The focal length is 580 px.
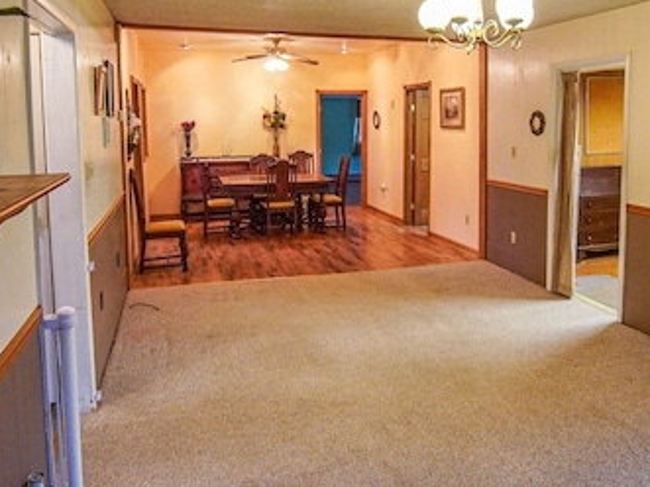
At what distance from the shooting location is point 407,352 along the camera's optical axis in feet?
12.3

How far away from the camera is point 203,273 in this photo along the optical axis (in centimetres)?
564

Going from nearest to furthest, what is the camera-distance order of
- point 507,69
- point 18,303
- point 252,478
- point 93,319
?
point 18,303
point 252,478
point 93,319
point 507,69

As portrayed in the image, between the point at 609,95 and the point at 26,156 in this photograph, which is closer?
the point at 26,156

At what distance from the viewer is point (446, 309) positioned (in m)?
4.54

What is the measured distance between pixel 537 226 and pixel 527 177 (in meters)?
0.46

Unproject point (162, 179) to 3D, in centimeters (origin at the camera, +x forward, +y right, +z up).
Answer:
(838, -229, 94)

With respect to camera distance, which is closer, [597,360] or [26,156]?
[26,156]

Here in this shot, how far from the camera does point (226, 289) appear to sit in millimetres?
5120

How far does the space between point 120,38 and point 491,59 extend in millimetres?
3455

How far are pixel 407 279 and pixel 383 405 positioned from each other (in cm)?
230

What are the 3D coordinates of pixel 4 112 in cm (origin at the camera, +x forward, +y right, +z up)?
(172, -93, 39)

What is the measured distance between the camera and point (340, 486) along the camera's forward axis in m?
2.50

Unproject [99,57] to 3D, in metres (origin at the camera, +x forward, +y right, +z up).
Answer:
(3.67, -1.42, 1.19)

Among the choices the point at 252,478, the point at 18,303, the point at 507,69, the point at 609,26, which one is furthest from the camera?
the point at 507,69

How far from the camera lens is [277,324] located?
4267 millimetres

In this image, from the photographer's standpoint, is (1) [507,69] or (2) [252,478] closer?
(2) [252,478]

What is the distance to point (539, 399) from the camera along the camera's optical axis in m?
3.13

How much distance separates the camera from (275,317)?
4.43 metres

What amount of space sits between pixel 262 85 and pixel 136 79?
2361mm

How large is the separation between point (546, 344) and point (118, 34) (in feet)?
13.3

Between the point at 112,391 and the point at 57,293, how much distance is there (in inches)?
26.1

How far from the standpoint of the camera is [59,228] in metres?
2.96
